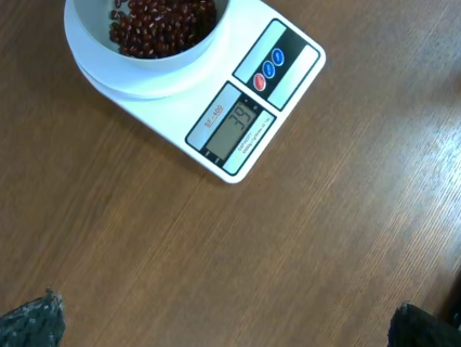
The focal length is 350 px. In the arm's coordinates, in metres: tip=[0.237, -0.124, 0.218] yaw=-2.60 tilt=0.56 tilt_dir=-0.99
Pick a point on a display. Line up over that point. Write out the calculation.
Display: at (237, 123)
Going straight down, the gripper lands at: (236, 258)
Error right in the image ≈ 0.000 m
Error up in the image ≈ 0.122 m
Image right, in the arm's axes = (cos(yaw), sin(yaw)) = (cos(-2.60), sin(-2.60)) = (-0.857, -0.516)
Image up, in the arm's axes = (-sin(yaw), cos(yaw)) = (0.516, -0.857)
Move = error right × image right + error up × image up = 0.000 × (-0.857, -0.516) + 0.122 × (0.516, -0.857) = (0.063, -0.105) m
New position = tip + move = (0.237, -0.124) + (0.063, -0.105) = (0.300, -0.229) m
Length of the move = √(0.063² + (-0.105)²) = 0.122 m
Lined up before the move (within 0.02 m)? 0.122 ≥ 0.02, so no
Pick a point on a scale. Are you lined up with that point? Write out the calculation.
Scale: at (215, 104)
Going straight down, the gripper lands at: (236, 258)
Error right in the image ≈ -0.019 m
Error up in the image ≈ 0.137 m
Image right, in the arm's axes = (cos(yaw), sin(yaw)) = (cos(-2.60), sin(-2.60)) = (-0.857, -0.516)
Image up, in the arm's axes = (-sin(yaw), cos(yaw)) = (0.516, -0.857)
Move = error right × image right + error up × image up = -0.019 × (-0.857, -0.516) + 0.137 × (0.516, -0.857) = (0.087, -0.108) m
New position = tip + move = (0.237, -0.124) + (0.087, -0.108) = (0.324, -0.232) m
Length of the move = √(0.087² + (-0.108)²) = 0.139 m
Lined up (within 0.02 m)? 0.139 ≥ 0.02, so no
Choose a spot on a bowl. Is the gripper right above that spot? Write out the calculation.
Bowl: at (95, 22)
Going straight down, the gripper lands at: (236, 258)
Error right in the image ≈ -0.114 m
Error up in the image ≈ 0.190 m
Image right, in the arm's axes = (cos(yaw), sin(yaw)) = (cos(-2.60), sin(-2.60)) = (-0.857, -0.516)
Image up, in the arm's axes = (-sin(yaw), cos(yaw)) = (0.516, -0.857)
Move = error right × image right + error up × image up = -0.114 × (-0.857, -0.516) + 0.190 × (0.516, -0.857) = (0.196, -0.104) m
New position = tip + move = (0.237, -0.124) + (0.196, -0.104) = (0.433, -0.228) m
Length of the move = √(0.196² + (-0.104)²) = 0.222 m
Lined up (within 0.02 m)? 0.222 ≥ 0.02, so no
